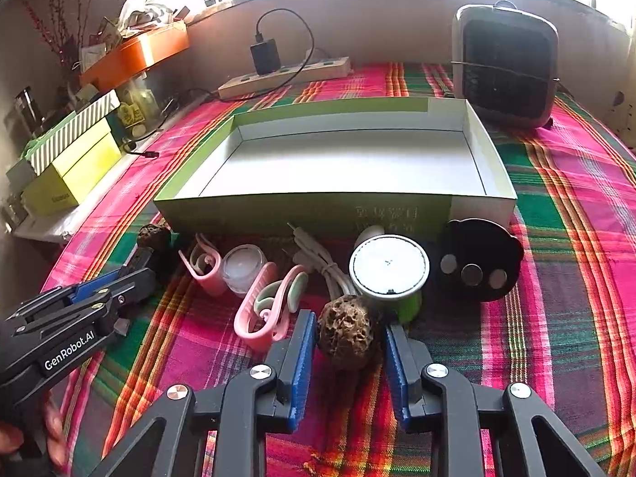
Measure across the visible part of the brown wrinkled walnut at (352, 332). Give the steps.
Actual span ≈ 2.1 cm
Edges: (319, 332), (373, 332)
Apparent span = 373 − 319 = 54 px
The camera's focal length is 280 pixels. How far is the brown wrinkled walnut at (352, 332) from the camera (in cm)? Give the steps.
Distance = focal length × actual span ÷ apparent span = 280 × 2.1 ÷ 54 = 10.9 cm
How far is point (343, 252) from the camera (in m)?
0.17
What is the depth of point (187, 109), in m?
0.50
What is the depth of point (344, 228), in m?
0.16
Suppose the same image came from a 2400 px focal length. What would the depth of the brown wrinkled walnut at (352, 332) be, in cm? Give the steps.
Distance = focal length × actual span ÷ apparent span = 2400 × 2.1 ÷ 54 = 93.3 cm
